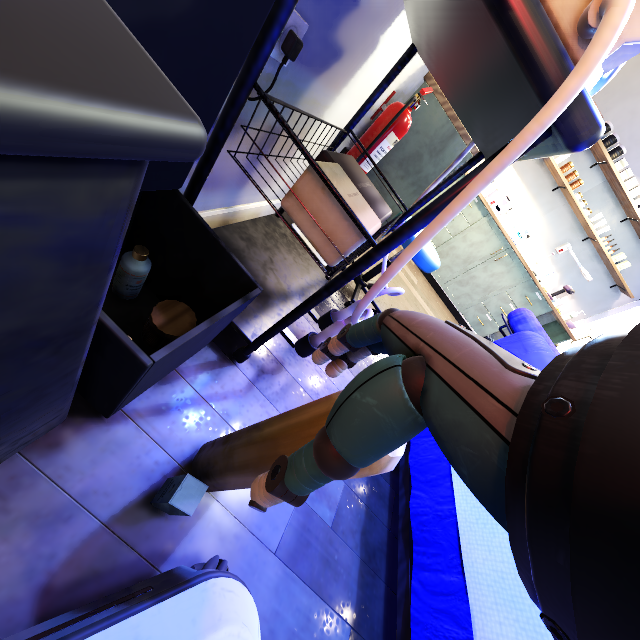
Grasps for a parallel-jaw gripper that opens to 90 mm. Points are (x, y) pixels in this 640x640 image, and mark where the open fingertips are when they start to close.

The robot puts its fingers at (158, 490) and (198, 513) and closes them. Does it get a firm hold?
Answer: Yes

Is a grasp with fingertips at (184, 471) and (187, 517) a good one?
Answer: Yes

